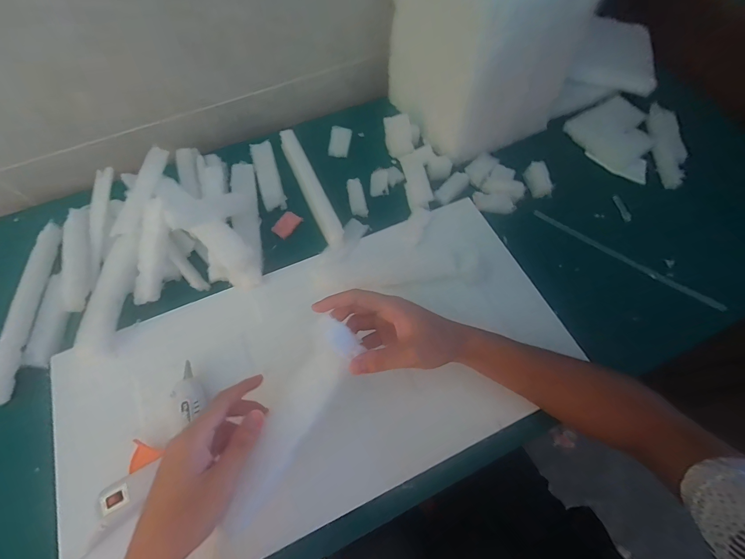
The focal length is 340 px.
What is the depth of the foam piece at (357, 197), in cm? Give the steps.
Endpoints: (351, 178), (361, 217)
Physical size: about 6.1 cm
Size in pixels = sqrt((361 - 351)^2 + (217 - 178)^2) = 40 px
Distance from the camera = focal length * physical size / size in pixels = 340 * 6.1 / 40 = 51.9 cm
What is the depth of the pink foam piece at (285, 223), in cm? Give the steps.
Endpoints: (296, 214), (277, 236)
Physical size: about 4.3 cm
Size in pixels = sqrt((296 - 277)^2 + (236 - 214)^2) = 29 px
Distance from the camera = focal length * physical size / size in pixels = 340 * 4.3 / 29 = 50.4 cm
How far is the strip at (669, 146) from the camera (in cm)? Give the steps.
Endpoints: (654, 103), (679, 187)
Physical size: about 14.5 cm
Size in pixels = sqrt((679 - 654)^2 + (187 - 103)^2) = 88 px
Distance from the camera = focal length * physical size / size in pixels = 340 * 14.5 / 88 = 56.0 cm
